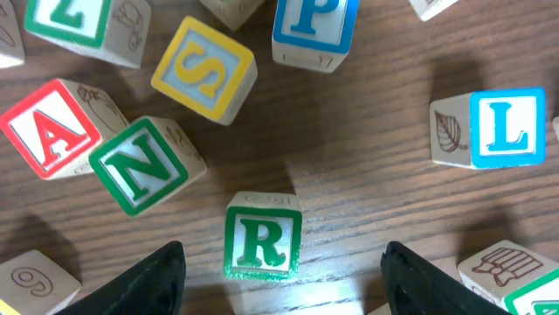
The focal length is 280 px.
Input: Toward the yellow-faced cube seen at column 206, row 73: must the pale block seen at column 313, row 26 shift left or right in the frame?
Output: left
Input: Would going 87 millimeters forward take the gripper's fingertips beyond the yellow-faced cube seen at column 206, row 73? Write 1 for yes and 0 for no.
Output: 1
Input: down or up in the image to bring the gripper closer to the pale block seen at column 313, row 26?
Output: up
